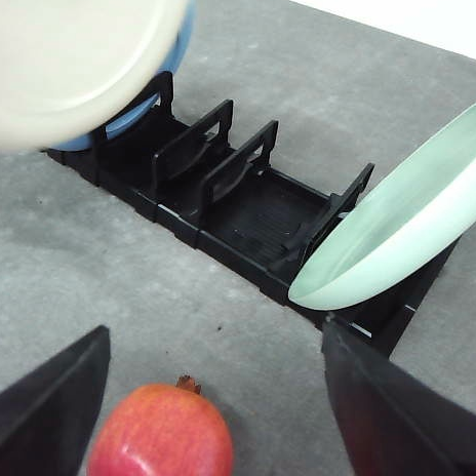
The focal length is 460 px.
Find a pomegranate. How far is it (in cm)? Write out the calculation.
Pixel: (161, 435)
Endpoints: (103, 425), (227, 425)
Size in pixels = 227 - 103 = 124 px
Actual size ~ 6.8 cm
Distance = focal length * actual size / size in pixels = 460 * 6.8 / 124 = 25.2 cm
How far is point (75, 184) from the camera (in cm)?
45.6
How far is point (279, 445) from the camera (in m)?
0.300
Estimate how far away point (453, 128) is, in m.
0.362
